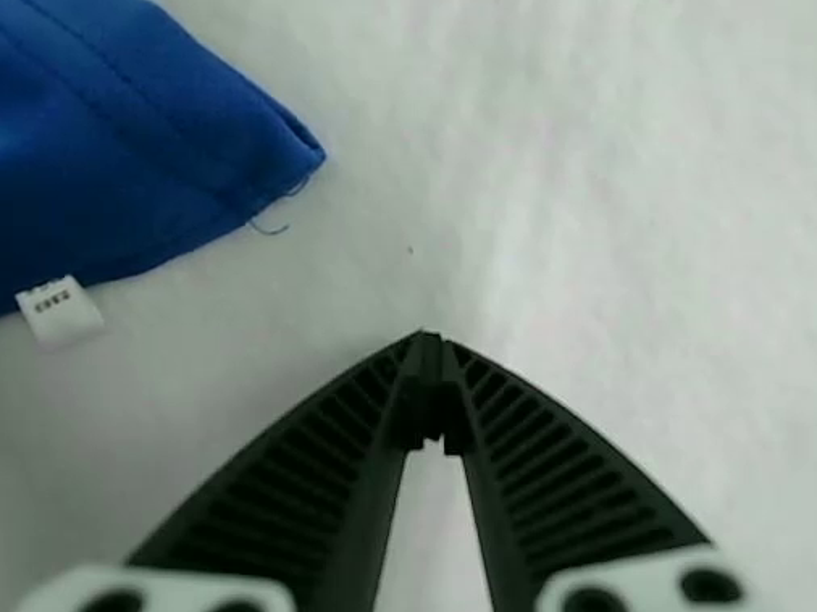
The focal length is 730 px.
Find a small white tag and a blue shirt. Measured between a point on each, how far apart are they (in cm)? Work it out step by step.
Small white tag: pixel (58, 310), depth ~ 14.0 cm
Blue shirt: pixel (91, 139), depth ~ 10.7 cm
Gap in the image plane ~ 3.6 cm
Depth gap = 14.0 - 10.7 = 3.3 cm
Total distance = sqrt(gap in the image plane**2 + depth gap**2) = sqrt(3.6**2 + 3.3**2) = 4.9 cm
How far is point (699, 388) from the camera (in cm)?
13.1
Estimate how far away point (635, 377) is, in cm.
13.2
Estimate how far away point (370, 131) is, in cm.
13.2
